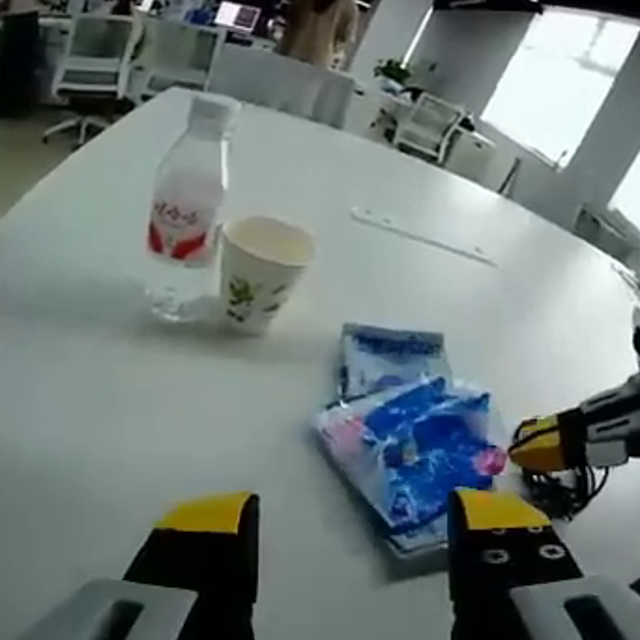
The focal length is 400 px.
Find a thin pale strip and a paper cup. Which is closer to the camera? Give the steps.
Thin pale strip: at (421, 236), depth ~ 64.2 cm
Paper cup: at (262, 272), depth ~ 27.7 cm
Compare the depths: 27.7 < 64.2
Closer: paper cup
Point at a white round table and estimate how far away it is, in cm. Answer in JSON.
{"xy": [62, 420], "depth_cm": 19.6}
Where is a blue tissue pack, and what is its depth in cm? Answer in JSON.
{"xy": [421, 448], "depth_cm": 27.0}
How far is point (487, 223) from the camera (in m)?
0.893
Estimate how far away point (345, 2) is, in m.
2.049
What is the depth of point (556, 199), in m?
1.615
